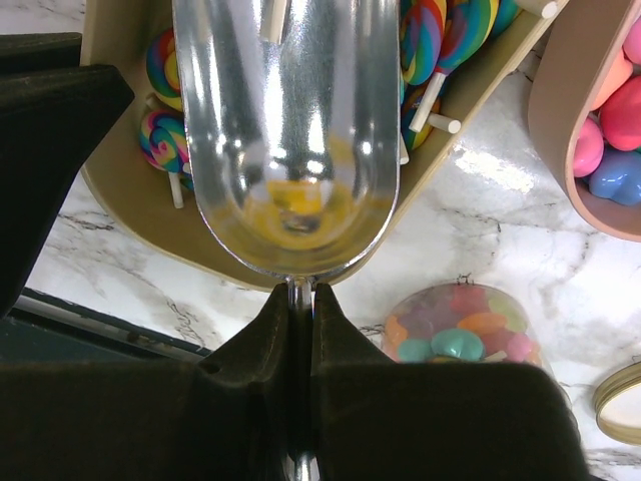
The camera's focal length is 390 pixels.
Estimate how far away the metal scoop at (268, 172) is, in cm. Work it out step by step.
True size ≈ 5.8 cm
Opposite edges: (192, 172), (398, 172)
Size in pixels = 398 - 192 = 206 px
Distance = focal length · true size / size in pixels = 390 · 5.8 / 206 = 11.0 cm
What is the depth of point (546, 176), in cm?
16.0
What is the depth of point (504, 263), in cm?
18.9
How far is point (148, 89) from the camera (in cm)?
13.3
